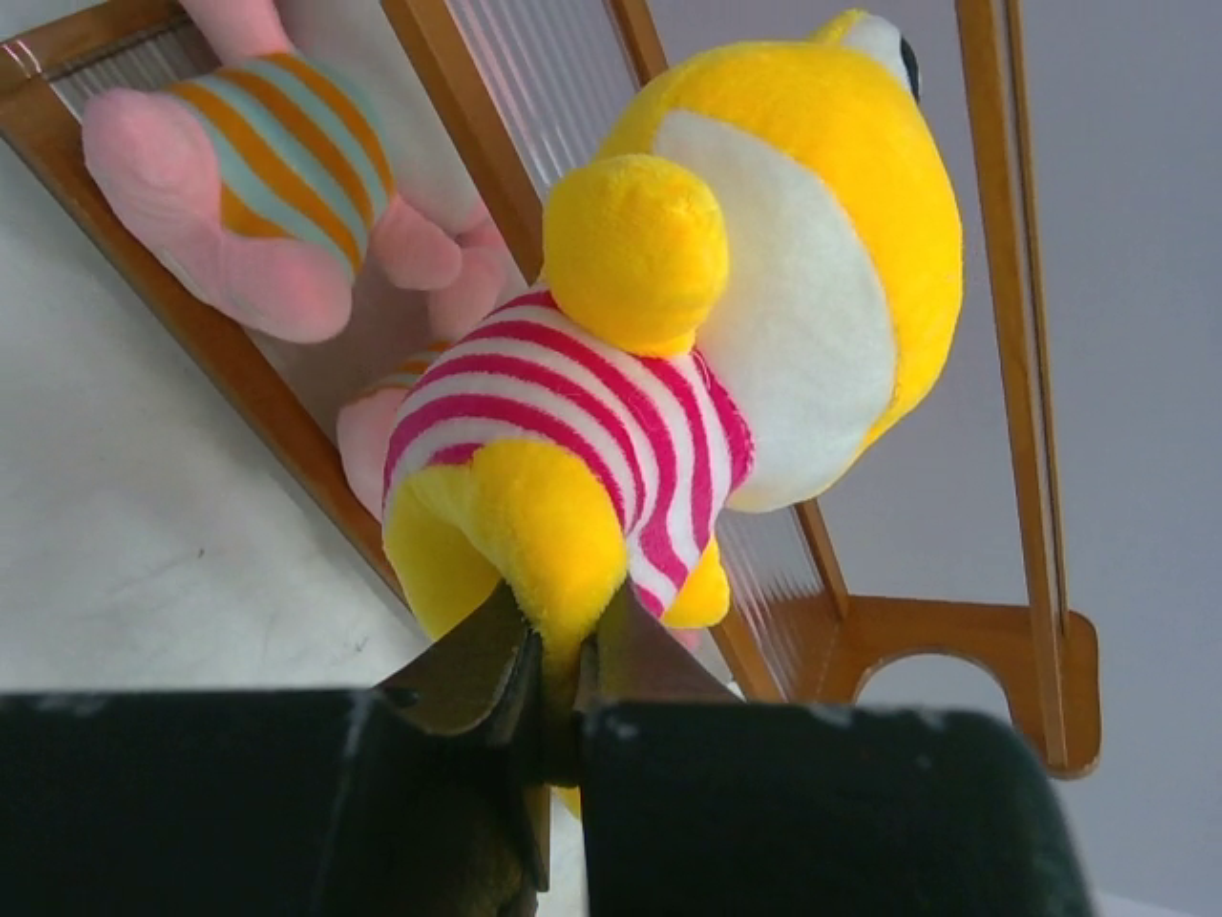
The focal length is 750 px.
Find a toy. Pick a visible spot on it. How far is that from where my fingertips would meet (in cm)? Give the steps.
Where the fingertips would meet: at (581, 553), depth: about 14.9 cm
Toy: at (252, 172), depth: about 24.5 cm
Forward = object depth - fingertip depth = 24.5 - 14.9 = 9.6 cm
Right of the fingertips: about -11.2 cm
Down from the fingertips: about -11.4 cm
Straight-line distance = sqrt(forward^2 + right^2 + down^2) = sqrt(9.6^2 + (-11.2)^2 + (-11.4)^2) = 18.6 cm
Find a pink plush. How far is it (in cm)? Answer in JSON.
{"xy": [149, 151], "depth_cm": 21.6}
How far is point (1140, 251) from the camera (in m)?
0.40
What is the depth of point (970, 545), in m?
0.57
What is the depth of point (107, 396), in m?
0.28
